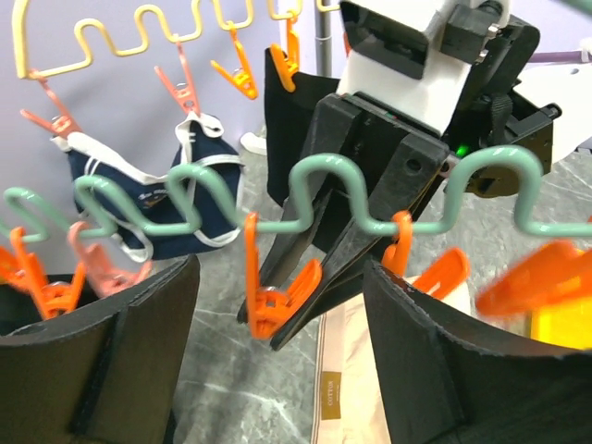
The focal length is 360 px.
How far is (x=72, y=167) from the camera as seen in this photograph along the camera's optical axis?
1.196ft

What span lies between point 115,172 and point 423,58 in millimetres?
300

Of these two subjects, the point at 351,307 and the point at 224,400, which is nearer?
the point at 224,400

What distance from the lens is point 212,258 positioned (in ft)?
1.89

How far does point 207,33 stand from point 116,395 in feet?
2.00

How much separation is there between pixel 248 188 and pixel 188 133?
327 mm

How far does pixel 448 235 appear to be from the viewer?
58.6 cm

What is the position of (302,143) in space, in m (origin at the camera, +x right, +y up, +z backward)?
(0.010, 0.097, -0.435)

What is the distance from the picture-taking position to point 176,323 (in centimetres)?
12.2

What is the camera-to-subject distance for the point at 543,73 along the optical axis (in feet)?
0.89

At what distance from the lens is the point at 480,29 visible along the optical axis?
13.4cm

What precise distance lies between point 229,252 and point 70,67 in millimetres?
342

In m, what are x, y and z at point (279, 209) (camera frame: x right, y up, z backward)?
(-0.026, 0.026, -0.640)

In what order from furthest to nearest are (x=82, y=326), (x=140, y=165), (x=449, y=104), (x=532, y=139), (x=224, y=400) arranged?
1. (x=140, y=165)
2. (x=224, y=400)
3. (x=532, y=139)
4. (x=449, y=104)
5. (x=82, y=326)

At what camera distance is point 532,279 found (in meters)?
0.14

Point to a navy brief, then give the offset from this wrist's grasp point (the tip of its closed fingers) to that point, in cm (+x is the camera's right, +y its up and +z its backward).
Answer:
[211, 215], offset (-10.0, 3.0, -31.2)

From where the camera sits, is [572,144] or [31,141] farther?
[31,141]

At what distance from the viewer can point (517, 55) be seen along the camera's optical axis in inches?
8.37
